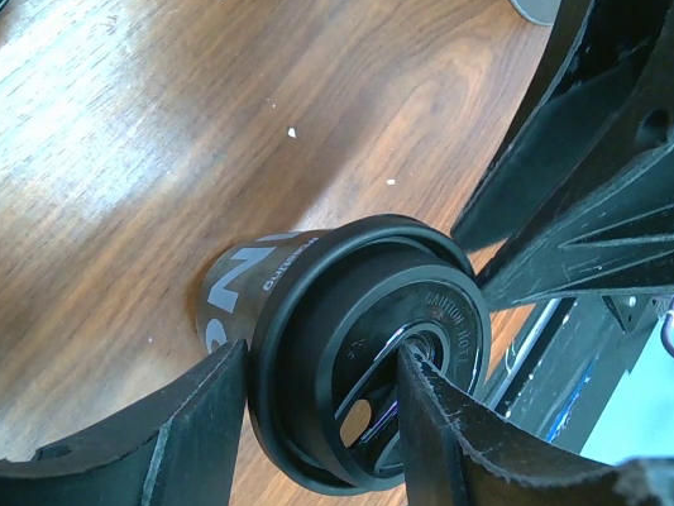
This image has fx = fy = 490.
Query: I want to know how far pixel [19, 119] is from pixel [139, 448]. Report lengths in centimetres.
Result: About 15.2cm, straight-line.
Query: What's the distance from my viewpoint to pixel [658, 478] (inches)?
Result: Approximately 1.2in.
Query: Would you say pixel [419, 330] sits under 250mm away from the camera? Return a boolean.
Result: True
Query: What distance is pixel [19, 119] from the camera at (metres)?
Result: Estimated at 0.175m.
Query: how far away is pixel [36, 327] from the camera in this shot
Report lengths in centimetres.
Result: I'd estimate 18.4cm.
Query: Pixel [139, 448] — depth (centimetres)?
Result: Roughly 7.2cm.
